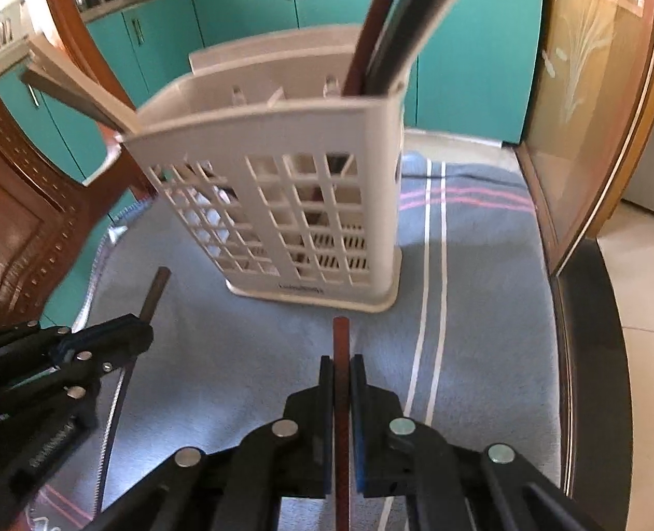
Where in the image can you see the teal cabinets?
[245, 5]

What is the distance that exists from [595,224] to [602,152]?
37.1cm

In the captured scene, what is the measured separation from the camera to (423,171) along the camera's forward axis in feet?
0.94

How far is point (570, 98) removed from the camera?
1.961ft

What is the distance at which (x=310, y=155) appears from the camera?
0.13 metres

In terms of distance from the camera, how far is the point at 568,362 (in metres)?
0.55

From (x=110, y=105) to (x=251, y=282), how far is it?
0.521 feet

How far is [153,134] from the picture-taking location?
0.12m

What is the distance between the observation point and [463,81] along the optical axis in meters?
0.94

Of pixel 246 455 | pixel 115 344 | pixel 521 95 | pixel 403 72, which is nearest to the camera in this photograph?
pixel 246 455

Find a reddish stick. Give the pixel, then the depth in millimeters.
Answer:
[342, 347], 120 millimeters

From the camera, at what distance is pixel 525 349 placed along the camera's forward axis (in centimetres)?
16.1

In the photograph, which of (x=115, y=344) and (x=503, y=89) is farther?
(x=503, y=89)

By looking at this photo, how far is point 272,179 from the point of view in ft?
0.46

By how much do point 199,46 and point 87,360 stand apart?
1.38 meters

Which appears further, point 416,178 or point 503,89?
point 503,89

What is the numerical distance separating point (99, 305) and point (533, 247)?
369mm

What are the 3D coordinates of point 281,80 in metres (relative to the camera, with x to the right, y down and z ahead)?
(-0.027, -0.108, 0.162)

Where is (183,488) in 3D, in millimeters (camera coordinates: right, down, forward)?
(-32, 48, 52)

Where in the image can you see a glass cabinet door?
(592,78)
